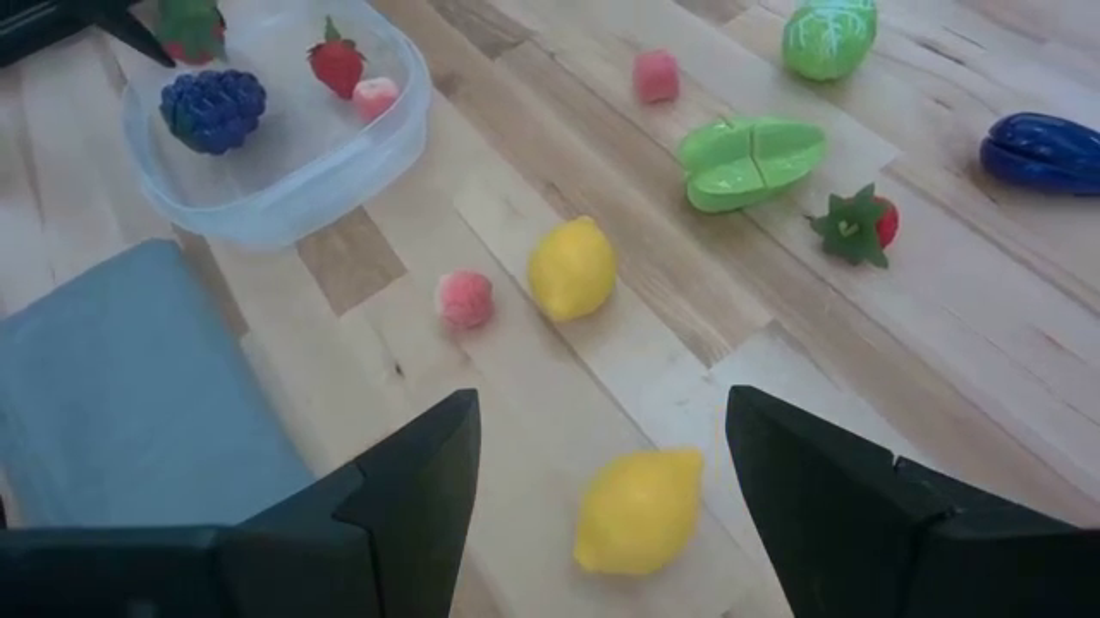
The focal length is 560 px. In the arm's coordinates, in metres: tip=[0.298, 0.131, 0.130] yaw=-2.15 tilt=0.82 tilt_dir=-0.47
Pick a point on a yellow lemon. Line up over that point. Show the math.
Yellow lemon: at (640, 512)
Spot straight below the gripper: (613, 495)
Offset right in the image ≈ 0.010 m
Offset up in the image ≈ -0.006 m
Image right, in the arm's axes = (cos(yaw), sin(yaw)) = (cos(-2.15), sin(-2.15)) = (-0.547, -0.837)
Image up, in the arm's axes = (-sin(yaw), cos(yaw)) = (0.837, -0.547)
Move = offset right × image right + offset up × image up = 0.010 × (-0.547, -0.837) + (-0.006) × (0.837, -0.547) = (-0.010, -0.005) m
Target = tip + move = (0.298, 0.131) + (-0.010, -0.005) = (0.288, 0.126) m
Length of the move = √((-0.010)² + (-0.005)²) = 0.011 m
Lined up to begin with (within 0.02 m)? 0.011 < 0.02, so yes
